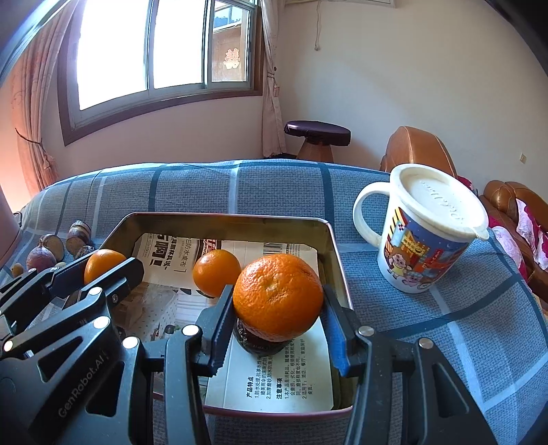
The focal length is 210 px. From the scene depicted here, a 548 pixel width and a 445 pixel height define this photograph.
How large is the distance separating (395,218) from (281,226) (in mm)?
99

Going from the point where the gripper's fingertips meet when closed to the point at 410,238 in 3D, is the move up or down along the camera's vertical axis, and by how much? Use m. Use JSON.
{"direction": "up", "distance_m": 0.034}

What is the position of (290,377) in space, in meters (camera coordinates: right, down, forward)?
(0.010, 0.093, 0.116)

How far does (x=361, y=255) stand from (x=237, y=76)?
6.915 feet

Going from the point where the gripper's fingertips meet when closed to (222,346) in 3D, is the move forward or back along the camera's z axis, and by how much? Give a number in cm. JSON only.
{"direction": "back", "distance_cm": 5.2}

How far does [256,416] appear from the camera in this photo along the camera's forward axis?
2.58 inches

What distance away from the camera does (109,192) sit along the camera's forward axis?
0.729 ft

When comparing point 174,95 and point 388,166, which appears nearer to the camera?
point 174,95

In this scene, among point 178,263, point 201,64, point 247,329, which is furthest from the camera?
point 201,64

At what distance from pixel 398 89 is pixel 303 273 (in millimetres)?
2276

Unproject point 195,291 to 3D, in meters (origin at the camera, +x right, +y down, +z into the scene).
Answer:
(-0.069, 0.048, 0.167)

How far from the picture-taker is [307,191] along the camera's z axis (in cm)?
22.5

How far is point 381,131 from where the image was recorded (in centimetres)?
176.6

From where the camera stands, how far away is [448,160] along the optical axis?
751 mm

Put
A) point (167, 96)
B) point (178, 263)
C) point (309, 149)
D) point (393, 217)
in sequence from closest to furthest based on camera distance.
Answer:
point (393, 217) → point (178, 263) → point (167, 96) → point (309, 149)

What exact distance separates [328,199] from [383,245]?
0.079 meters

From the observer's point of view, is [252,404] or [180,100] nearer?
[252,404]

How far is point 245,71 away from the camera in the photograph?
159.4 cm

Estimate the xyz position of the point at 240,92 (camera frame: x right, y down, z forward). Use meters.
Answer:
(-0.319, -1.288, 1.561)

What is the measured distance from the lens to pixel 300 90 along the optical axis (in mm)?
1888

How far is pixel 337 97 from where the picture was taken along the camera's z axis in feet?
5.806

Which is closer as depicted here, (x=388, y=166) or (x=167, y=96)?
(x=167, y=96)

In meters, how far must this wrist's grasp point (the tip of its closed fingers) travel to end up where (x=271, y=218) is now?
0.073

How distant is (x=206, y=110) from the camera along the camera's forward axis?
1357 millimetres

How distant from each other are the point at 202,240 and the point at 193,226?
0.019m

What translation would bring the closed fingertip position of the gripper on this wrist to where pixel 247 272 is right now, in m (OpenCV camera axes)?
(-0.015, -0.018, -0.025)

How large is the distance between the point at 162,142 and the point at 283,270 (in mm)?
1452
